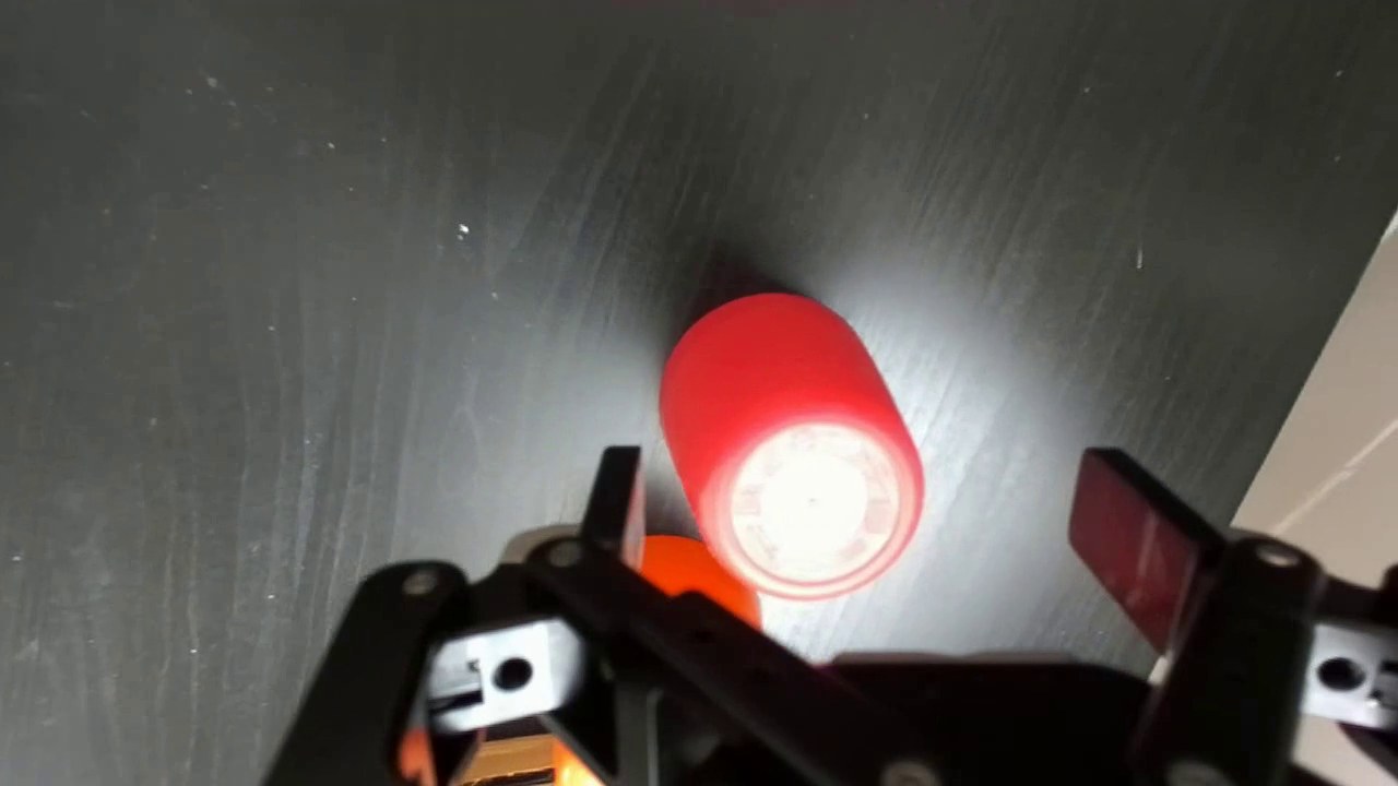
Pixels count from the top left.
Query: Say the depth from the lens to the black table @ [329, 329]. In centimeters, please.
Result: Roughly 25.8 cm
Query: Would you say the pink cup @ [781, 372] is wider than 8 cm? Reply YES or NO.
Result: NO
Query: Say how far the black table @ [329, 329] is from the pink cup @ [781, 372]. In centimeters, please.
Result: Roughly 15.2 cm
